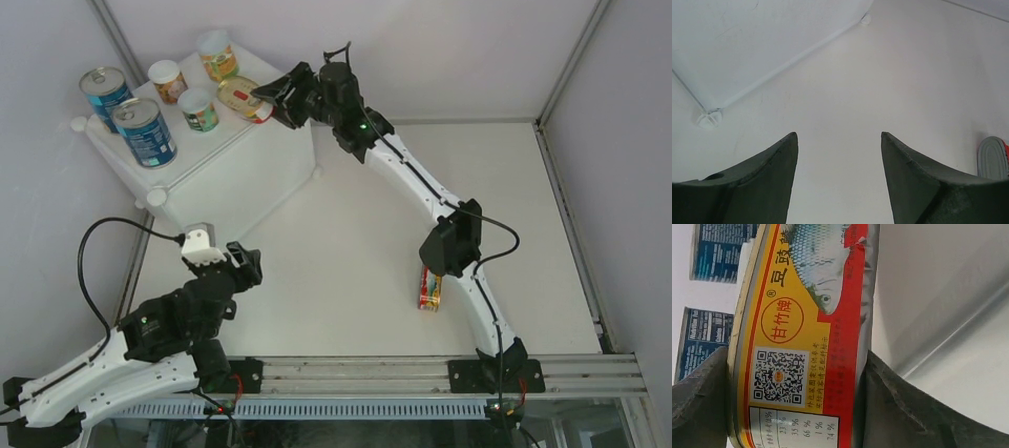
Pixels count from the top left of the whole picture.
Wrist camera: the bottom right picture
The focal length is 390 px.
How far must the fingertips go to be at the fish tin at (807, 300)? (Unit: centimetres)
2.7
